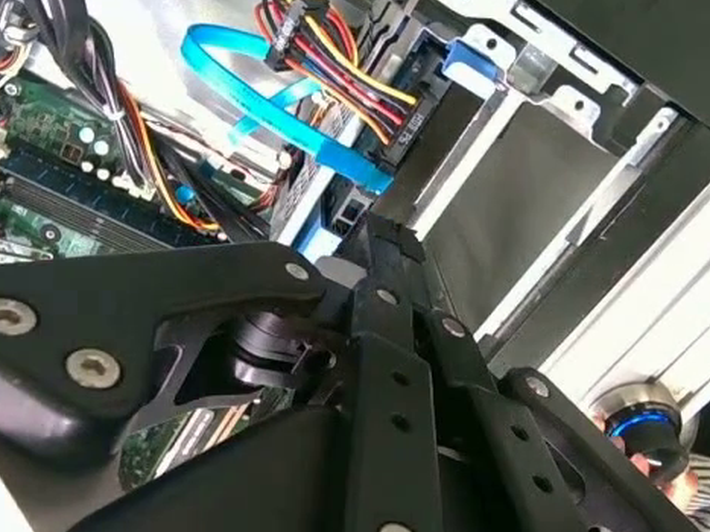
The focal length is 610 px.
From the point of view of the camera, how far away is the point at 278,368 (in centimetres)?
10.8

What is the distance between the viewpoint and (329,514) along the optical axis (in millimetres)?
68

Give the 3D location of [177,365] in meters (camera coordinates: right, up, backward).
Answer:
(-0.028, -0.016, -0.094)

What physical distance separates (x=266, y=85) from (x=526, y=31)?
19.5cm

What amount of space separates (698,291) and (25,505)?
460 millimetres

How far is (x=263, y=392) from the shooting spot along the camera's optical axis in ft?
0.378

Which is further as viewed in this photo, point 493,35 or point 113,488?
point 493,35

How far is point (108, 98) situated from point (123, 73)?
8.0 cm

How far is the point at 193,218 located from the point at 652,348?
345mm

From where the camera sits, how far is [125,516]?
0.059 m

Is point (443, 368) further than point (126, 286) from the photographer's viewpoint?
Yes

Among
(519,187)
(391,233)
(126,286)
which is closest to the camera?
(126,286)

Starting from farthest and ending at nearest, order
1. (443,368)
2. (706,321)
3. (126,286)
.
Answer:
(706,321), (443,368), (126,286)

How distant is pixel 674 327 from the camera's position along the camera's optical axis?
442 millimetres

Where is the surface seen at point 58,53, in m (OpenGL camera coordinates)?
(-0.120, 0.086, -0.242)

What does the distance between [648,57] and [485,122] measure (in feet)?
0.165

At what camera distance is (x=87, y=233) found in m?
0.350

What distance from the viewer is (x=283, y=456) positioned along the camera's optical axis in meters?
0.076

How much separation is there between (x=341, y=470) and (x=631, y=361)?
0.439m

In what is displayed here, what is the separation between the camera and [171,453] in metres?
0.351

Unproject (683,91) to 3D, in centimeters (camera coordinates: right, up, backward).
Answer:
(9.6, 5.1, -18.0)

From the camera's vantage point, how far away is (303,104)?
0.301m
